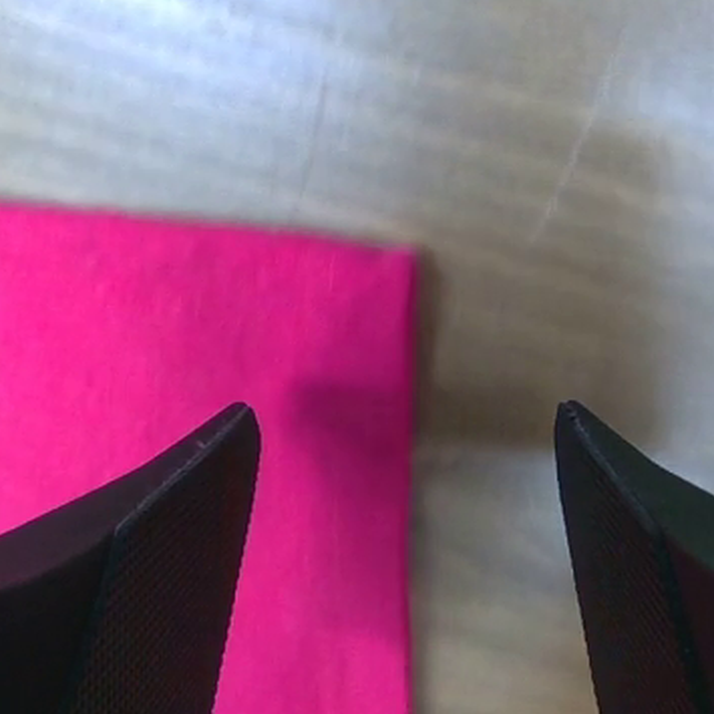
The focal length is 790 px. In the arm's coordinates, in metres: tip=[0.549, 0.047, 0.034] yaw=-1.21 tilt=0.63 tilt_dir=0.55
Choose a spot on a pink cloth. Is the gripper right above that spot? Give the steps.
Pink cloth: at (41, 342)
Where the gripper would land: (413, 396)
Offset right in the image ≈ -0.081 m
Offset up in the image ≈ 0.010 m
Image right, in the arm's axes = (cos(yaw), sin(yaw)) = (cos(-1.21), sin(-1.21)) = (0.353, -0.936)
Image up, in the arm's axes = (-sin(yaw), cos(yaw)) = (0.936, 0.353)
Move = offset right × image right + offset up × image up = -0.081 × (0.353, -0.936) + 0.010 × (0.936, 0.353) = (-0.019, 0.079) m
Goal = tip + move = (0.549, 0.047) + (-0.019, 0.079) = (0.530, 0.126) m
Length of the move = √((-0.019)² + 0.079²) = 0.081 m
Lined up (within 0.02 m)? 0.081 ≥ 0.02, so no
